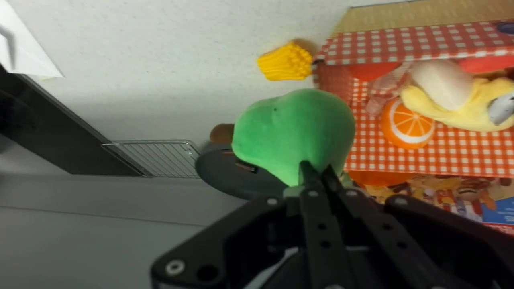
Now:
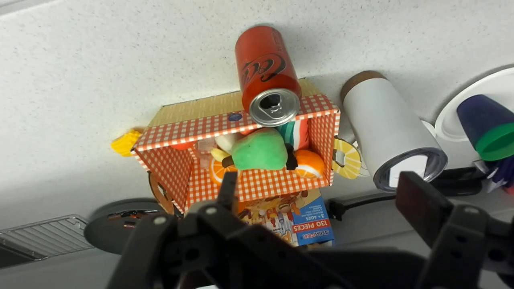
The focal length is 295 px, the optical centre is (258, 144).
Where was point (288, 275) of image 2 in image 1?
on the gripper
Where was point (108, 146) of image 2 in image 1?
[251, 62]
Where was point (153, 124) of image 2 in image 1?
[345, 29]
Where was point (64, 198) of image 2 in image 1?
[183, 121]
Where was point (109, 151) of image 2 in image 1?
[250, 70]
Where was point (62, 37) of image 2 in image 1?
out of view
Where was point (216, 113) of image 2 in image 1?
[464, 21]
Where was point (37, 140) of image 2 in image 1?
[172, 41]
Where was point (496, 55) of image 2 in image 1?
out of view
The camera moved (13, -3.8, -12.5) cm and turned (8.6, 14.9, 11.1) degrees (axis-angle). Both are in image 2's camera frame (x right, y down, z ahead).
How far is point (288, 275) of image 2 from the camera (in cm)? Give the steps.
In image 1: it moves with the camera, so can't triangulate
Depth: about 7.6 cm
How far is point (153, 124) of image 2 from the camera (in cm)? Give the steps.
In image 1: (345, 29)
Lens distortion: small
With the camera's turn undone = (345, 29) rotated by (-8.6, -14.9, -11.1) degrees = (247, 74)
Parallax in x = 247 - 153 = 94 px
Pixels from centre = 247 - 258 = -11 px
Depth = (focal length * move right - pixels from centre * move ahead) / parallax = (295 * 13 - (-11) * (-12.5)) / 94 = (3835 - 137.5) / 94 = 3697.5 / 94 = 39.3 cm
